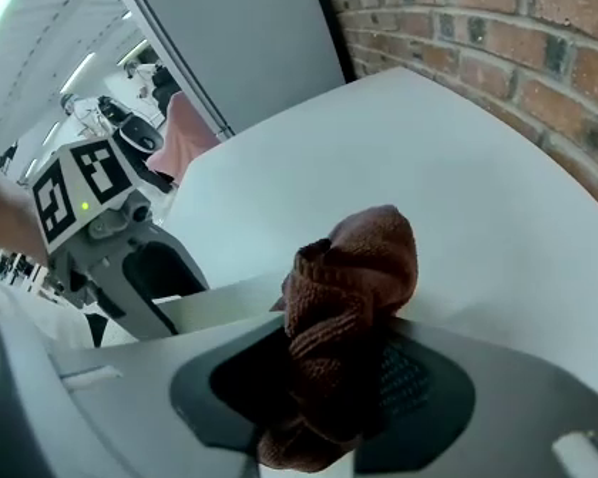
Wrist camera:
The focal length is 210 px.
The bunched brown cloth at (346, 290) appears at a camera distance of 3.4 inches.
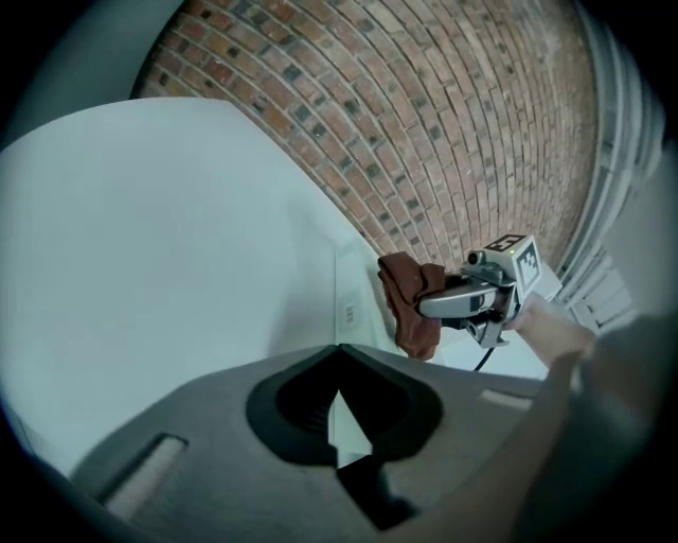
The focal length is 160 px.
The board at (349, 313) appears at a camera distance of 8.5 inches.
